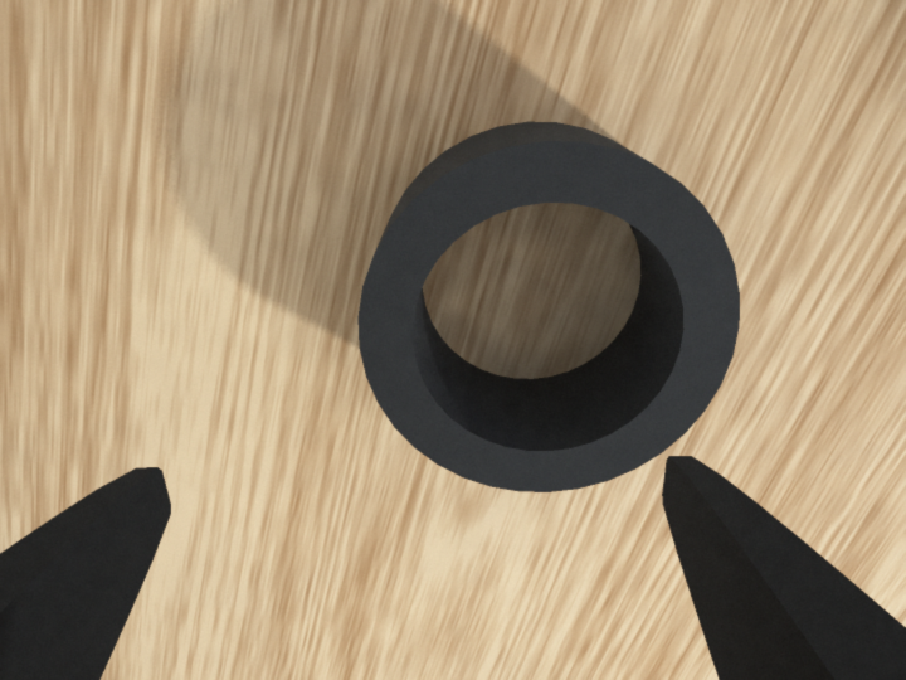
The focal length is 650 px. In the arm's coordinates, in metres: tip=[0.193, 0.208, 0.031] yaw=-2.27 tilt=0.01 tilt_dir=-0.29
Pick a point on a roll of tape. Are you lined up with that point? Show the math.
Roll of tape: at (588, 399)
Where the gripper would land: (437, 269)
Gap right in the image ≈ 0.050 m
Gap up in the image ≈ -0.039 m
Image right, in the arm's axes = (cos(yaw), sin(yaw)) = (cos(-2.27), sin(-2.27)) = (-0.644, -0.765)
Image up, in the arm's axes = (-sin(yaw), cos(yaw)) = (0.765, -0.644)
Move = gap right · image right + gap up · image up = 0.050 · (-0.644, -0.765) + (-0.039) · (0.765, -0.644) = (-0.062, -0.013) m
Goal = tip + move = (0.193, 0.208) + (-0.062, -0.013) = (0.131, 0.195) m
Distance to move = √((-0.062)² + (-0.013)²) = 0.063 m
Lined up (within 0.02 m)? 0.063 ≥ 0.02, so no
